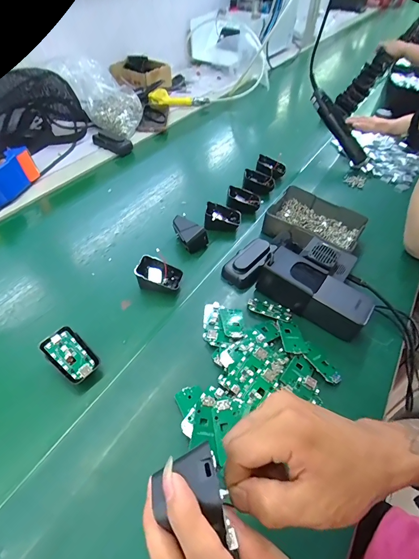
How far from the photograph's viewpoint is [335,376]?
41.6 cm

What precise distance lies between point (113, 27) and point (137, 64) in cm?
36.9

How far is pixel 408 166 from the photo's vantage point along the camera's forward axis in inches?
31.69

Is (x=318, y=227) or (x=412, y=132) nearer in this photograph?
(x=318, y=227)

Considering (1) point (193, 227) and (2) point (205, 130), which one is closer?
(1) point (193, 227)

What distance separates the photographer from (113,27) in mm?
1231

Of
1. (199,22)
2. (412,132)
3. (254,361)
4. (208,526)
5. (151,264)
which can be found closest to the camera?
(208,526)

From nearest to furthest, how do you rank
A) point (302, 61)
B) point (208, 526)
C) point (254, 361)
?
1. point (208, 526)
2. point (254, 361)
3. point (302, 61)

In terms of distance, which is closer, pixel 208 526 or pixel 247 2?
pixel 208 526

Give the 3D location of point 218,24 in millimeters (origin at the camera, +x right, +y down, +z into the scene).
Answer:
(38, -1055, 1327)

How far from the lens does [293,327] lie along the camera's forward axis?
18.08 inches

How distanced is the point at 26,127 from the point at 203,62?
796 mm

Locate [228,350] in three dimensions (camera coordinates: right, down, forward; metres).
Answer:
(0.024, 0.092, 0.417)

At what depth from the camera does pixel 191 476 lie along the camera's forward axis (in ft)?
0.61

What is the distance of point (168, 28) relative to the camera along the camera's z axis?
120.1 centimetres

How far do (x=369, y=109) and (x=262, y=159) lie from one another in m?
0.76

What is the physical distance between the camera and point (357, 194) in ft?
2.51

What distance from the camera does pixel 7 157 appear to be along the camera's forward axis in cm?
63.5

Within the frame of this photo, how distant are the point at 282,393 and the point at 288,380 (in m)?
0.18

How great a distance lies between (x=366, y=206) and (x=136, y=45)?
43.91 inches

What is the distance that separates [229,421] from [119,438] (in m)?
0.12

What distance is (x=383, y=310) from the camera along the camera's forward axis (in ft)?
1.61

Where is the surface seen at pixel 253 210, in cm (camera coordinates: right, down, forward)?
(8.9, -14.0, 65.0)
